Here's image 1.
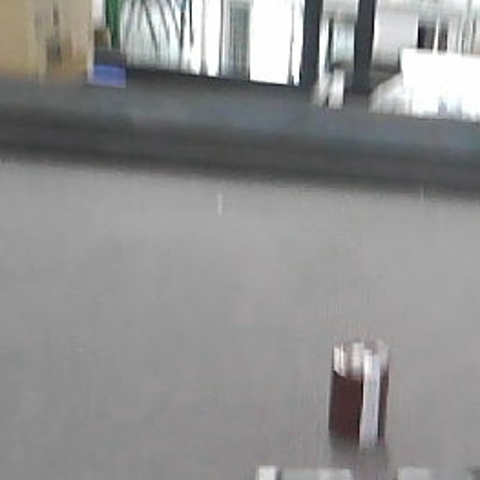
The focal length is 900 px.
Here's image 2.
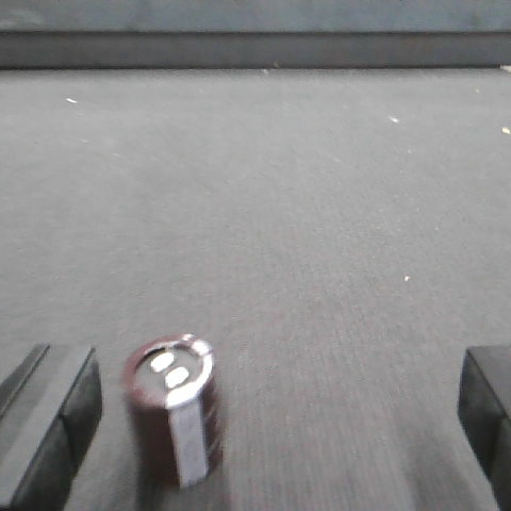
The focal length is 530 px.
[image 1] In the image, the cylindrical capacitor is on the right.
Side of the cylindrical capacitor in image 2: left.
